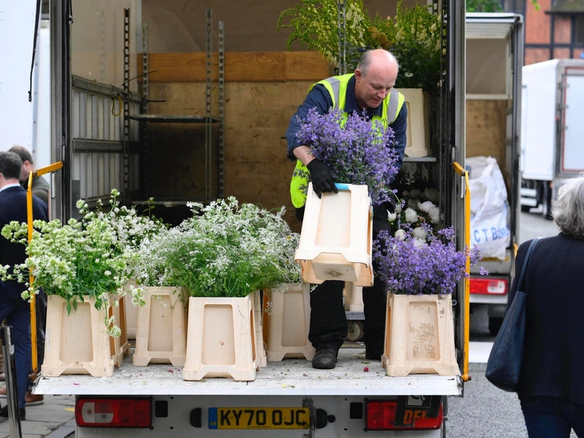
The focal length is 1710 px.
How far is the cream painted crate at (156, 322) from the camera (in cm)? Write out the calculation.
Edge pixels: (161, 286), (158, 363)
Physical size ~ 35.8 cm
Size in pixels = sqrt((161 - 158)**2 + (363 - 286)**2) = 77 px
Depth = focal length * physical size / size in pixels = 1710 * 35.8 / 77 = 795.0 cm
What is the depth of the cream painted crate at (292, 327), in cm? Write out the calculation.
Edge pixels: (284, 284), (290, 357)
Physical size ~ 36.5 cm
Size in pixels = sqrt((290 - 284)**2 + (357 - 284)**2) = 73 px
Depth = focal length * physical size / size in pixels = 1710 * 36.5 / 73 = 855.0 cm
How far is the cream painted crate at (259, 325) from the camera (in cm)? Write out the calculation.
Edge pixels: (257, 291), (262, 367)
Physical size ~ 35.5 cm
Size in pixels = sqrt((262 - 257)**2 + (367 - 291)**2) = 76 px
Depth = focal length * physical size / size in pixels = 1710 * 35.5 / 76 = 798.8 cm
